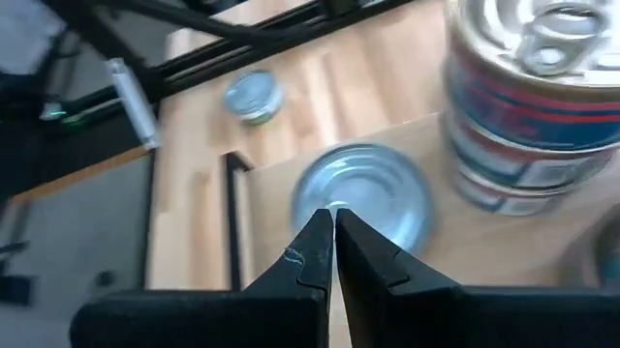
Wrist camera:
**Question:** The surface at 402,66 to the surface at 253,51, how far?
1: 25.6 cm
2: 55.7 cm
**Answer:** 1

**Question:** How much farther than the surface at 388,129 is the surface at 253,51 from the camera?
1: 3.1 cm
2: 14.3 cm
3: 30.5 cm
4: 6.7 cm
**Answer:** 3

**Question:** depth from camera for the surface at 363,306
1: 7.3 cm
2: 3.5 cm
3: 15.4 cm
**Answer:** 1

